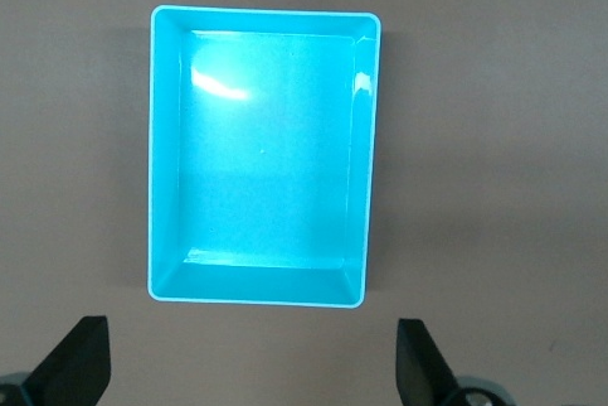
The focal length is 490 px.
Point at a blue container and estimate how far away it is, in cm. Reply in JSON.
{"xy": [263, 96], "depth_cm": 61.7}
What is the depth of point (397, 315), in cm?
64.6
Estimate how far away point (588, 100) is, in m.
0.62
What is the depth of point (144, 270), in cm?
63.9
